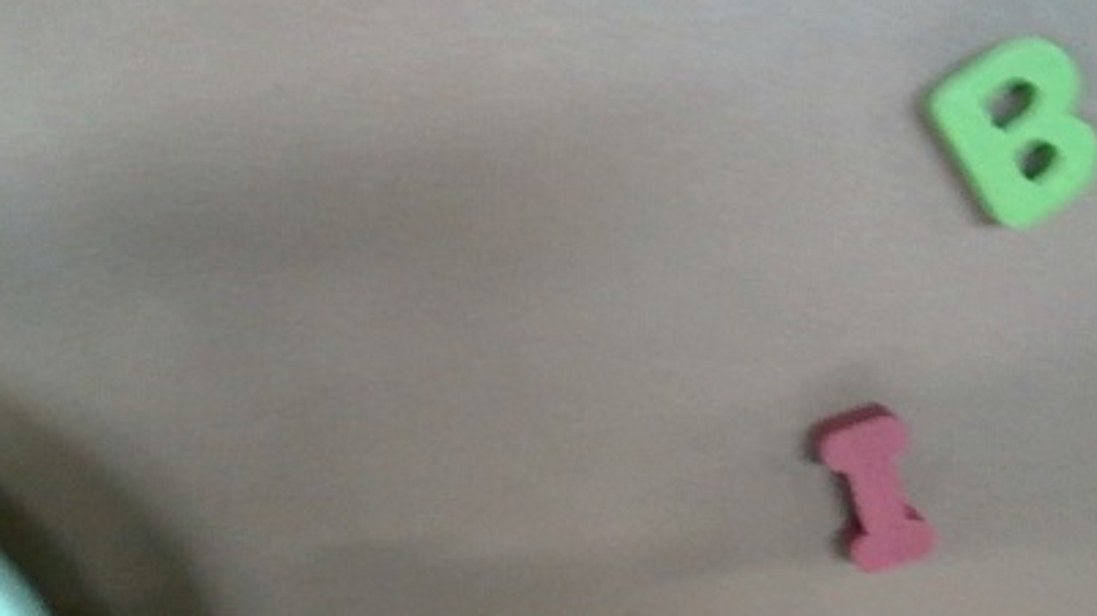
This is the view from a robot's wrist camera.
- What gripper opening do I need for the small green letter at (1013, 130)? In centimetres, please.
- Around 2.4 cm
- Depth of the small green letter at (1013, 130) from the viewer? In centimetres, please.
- Around 19.3 cm
